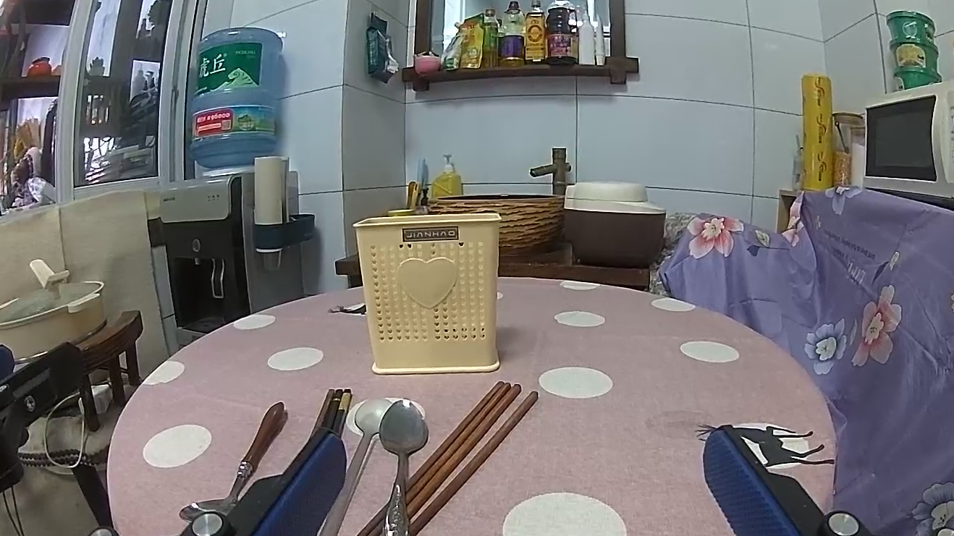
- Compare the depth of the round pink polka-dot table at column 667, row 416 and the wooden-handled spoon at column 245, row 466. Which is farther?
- The round pink polka-dot table
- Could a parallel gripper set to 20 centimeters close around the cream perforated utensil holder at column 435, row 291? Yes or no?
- Yes
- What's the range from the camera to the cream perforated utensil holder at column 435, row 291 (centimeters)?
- 42.2 centimeters
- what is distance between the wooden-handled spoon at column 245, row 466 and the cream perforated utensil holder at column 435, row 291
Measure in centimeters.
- 23.8 centimeters
